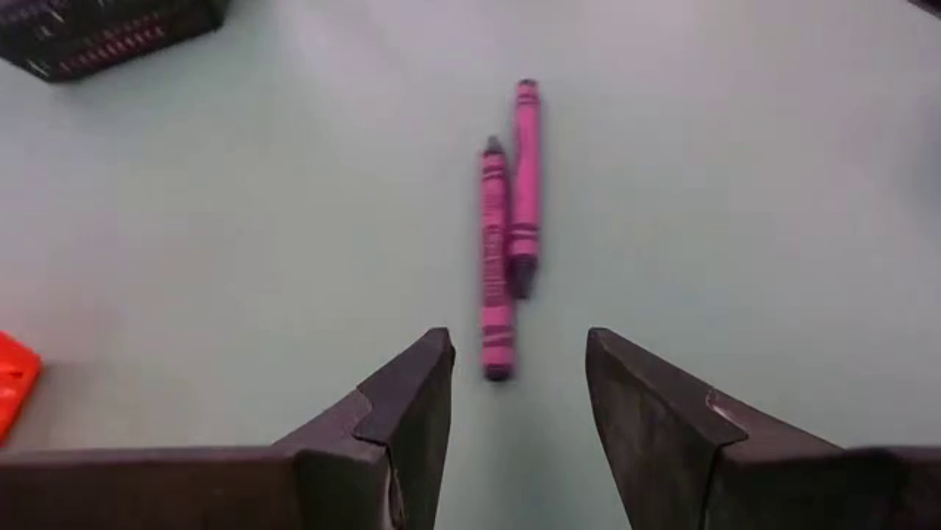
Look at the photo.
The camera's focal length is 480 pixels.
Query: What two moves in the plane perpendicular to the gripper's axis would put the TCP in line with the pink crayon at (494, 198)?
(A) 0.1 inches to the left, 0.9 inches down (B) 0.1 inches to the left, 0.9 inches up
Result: (B)
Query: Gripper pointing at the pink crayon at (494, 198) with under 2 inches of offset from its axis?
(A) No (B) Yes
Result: (B)
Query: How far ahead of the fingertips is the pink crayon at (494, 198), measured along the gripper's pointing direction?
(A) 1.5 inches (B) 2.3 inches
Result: (B)
